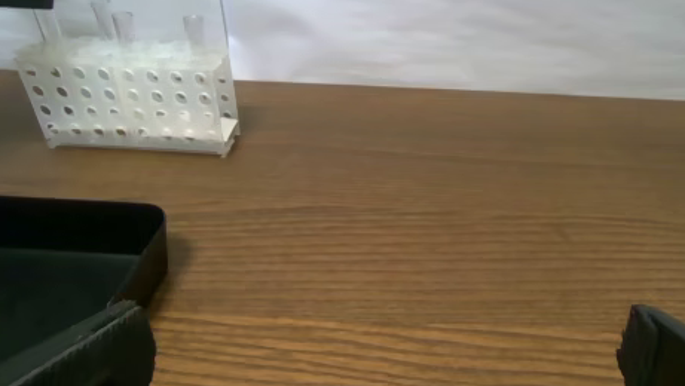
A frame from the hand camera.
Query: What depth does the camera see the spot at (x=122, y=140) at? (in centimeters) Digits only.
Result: 48
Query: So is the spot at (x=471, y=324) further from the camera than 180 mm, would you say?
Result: Yes
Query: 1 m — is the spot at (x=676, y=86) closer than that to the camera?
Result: Yes
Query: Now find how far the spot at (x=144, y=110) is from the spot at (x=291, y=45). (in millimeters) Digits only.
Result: 215
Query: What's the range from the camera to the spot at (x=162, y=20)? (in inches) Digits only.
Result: 24
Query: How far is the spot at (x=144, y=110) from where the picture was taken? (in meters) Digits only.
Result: 0.46
